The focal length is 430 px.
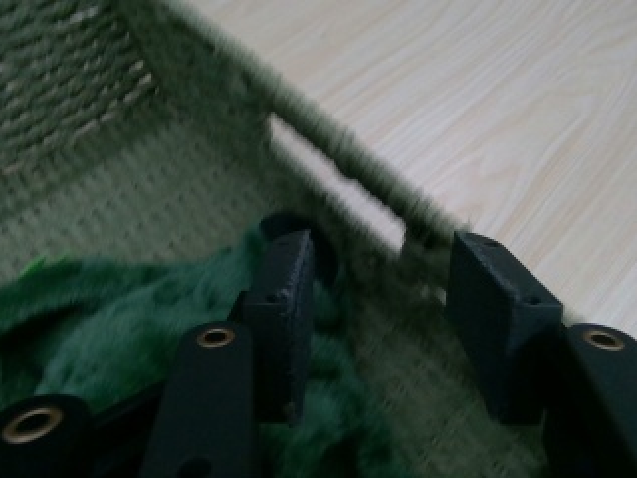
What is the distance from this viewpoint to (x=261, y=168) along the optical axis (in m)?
0.24

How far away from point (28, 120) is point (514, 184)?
0.30m

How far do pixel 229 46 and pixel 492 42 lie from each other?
255mm

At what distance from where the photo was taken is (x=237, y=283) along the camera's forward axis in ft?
0.64

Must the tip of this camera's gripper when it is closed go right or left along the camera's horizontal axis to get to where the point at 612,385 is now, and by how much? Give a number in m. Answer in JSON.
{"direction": "right", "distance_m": 0.023}

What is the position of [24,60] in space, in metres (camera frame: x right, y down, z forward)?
(-0.162, -0.099, 0.248)

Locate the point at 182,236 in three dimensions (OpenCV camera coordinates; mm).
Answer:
(-80, -2, 260)

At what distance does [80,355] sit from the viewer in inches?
6.74

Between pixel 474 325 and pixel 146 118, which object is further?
pixel 146 118

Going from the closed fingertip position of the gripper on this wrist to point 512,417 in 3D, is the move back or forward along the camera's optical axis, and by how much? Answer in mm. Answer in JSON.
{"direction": "back", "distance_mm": 36}

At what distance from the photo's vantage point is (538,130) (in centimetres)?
28.9

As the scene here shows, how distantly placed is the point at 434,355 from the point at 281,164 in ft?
0.40

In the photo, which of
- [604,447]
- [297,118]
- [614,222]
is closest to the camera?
[604,447]

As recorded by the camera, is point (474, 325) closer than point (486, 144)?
Yes

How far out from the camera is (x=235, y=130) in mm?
228

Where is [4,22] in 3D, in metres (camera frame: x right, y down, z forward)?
(-0.161, -0.112, 0.232)

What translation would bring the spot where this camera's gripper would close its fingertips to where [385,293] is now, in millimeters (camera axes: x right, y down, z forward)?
(17, 20, 100)

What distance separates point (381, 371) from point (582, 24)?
32.7 cm

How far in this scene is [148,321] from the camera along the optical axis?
17.9 cm

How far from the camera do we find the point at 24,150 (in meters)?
0.28

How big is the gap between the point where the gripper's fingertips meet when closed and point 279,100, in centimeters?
8.0

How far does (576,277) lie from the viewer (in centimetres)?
23.8

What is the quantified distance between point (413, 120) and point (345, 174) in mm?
171

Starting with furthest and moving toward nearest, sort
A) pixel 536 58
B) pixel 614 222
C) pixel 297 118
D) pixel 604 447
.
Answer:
1. pixel 536 58
2. pixel 614 222
3. pixel 297 118
4. pixel 604 447

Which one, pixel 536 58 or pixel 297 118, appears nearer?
pixel 297 118

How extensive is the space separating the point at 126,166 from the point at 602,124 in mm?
324

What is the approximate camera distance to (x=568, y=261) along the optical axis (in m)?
0.24
